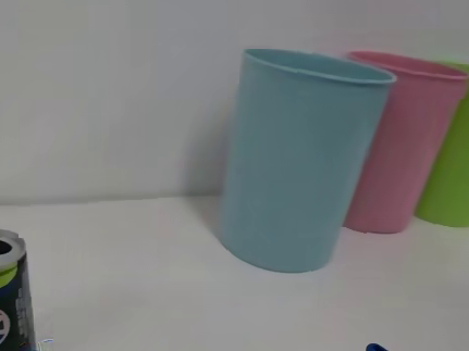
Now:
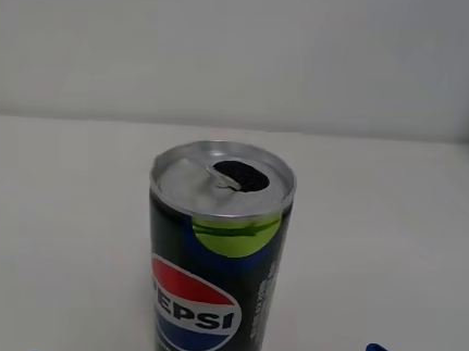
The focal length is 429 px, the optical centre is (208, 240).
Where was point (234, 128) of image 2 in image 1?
[18, 204]
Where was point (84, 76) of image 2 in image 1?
out of view
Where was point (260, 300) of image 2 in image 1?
[19, 310]
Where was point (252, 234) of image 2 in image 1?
[2, 275]
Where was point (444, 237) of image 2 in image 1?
[159, 260]
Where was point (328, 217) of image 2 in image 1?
[85, 260]
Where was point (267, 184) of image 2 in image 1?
[10, 248]
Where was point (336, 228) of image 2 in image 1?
[91, 266]
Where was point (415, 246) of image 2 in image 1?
[140, 269]
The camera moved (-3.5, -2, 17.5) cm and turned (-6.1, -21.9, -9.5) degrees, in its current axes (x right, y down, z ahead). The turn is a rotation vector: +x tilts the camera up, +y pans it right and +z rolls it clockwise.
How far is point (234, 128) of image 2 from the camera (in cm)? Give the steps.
Match in image 1: (18, 204)
Lens distortion: small
Corrected for the turn = (18, 204) rotated by (6.1, 21.9, 9.5) degrees = (202, 146)
Disparity in x = 202 - 234 = -32 px
Pixels from centre = 202 - 208 = -6 px
Depth = (focal length * move right - pixels from centre * move ahead) / disparity = (429 * (-3.5) - (-6) * 17.5) / (-32) = (-1501.5 - (-105)) / (-32) = -1396.5 / (-32) = 43.6 cm
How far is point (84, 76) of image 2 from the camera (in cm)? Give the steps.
Match in image 1: out of view, so can't triangulate
Estimated depth ≈ 40.5 cm
